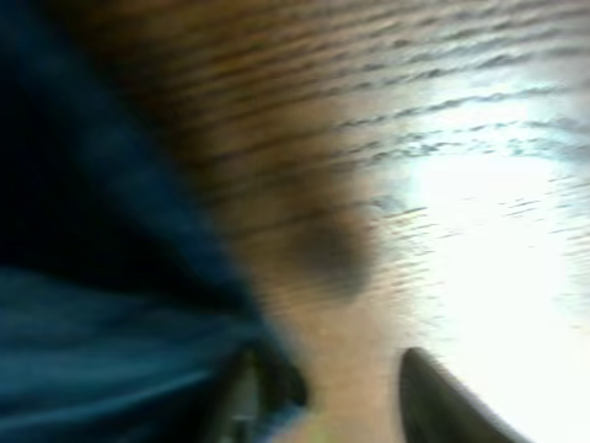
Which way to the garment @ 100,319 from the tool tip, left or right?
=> Left
